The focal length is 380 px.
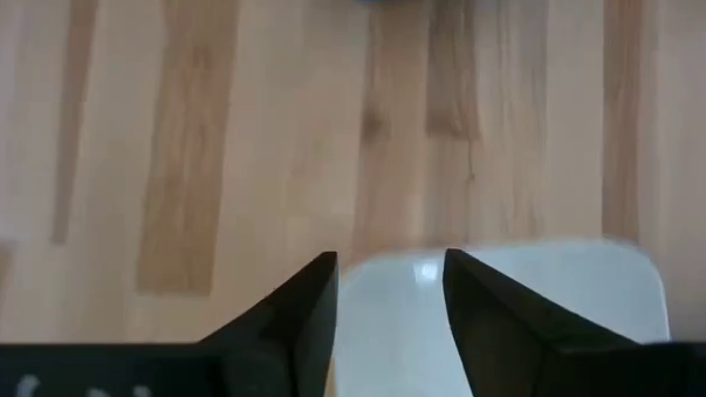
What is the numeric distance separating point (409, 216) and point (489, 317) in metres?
0.179

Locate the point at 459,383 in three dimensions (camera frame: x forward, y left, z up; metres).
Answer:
(0.242, -0.069, -0.119)

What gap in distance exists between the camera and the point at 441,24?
267mm

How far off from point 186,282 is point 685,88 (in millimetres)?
381

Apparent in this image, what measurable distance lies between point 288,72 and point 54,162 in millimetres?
157

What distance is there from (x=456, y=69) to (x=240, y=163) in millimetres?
161

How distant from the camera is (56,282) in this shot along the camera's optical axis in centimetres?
22.5

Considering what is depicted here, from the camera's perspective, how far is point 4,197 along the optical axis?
0.742 feet

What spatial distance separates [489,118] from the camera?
0.868 ft

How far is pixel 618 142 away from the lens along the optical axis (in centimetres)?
27.3

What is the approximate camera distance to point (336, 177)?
25.0 cm

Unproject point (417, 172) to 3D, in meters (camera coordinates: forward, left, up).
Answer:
(0.256, -0.043, 0.017)

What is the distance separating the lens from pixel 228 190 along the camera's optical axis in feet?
0.792

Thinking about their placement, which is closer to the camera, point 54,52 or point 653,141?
point 54,52

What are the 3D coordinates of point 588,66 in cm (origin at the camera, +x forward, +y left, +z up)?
(27.6, -17.2, 9.7)

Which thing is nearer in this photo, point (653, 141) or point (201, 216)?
point (201, 216)

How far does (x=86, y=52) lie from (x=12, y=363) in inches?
10.61

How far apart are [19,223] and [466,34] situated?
315mm

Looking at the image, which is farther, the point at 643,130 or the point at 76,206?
the point at 643,130

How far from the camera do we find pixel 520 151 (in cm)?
26.5

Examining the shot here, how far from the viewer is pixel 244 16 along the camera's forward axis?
252 mm
